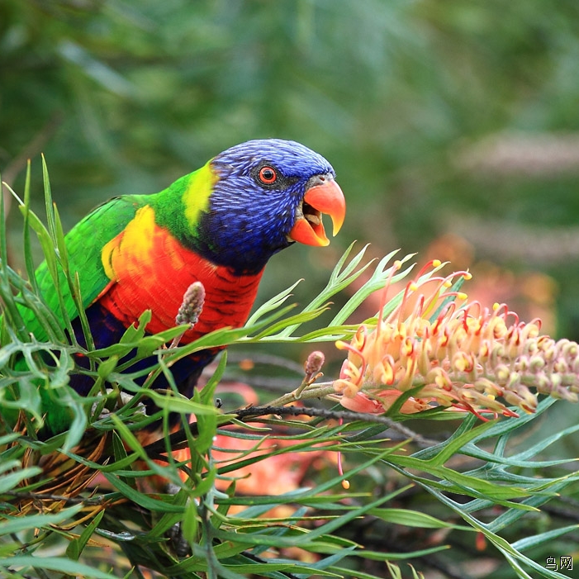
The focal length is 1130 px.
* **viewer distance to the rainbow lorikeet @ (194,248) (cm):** 49.4
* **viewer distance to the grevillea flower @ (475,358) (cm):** 37.4
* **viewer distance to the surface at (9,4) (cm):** 60.8
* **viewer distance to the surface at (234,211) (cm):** 49.5
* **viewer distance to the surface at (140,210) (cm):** 51.6
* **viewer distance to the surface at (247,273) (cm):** 50.1
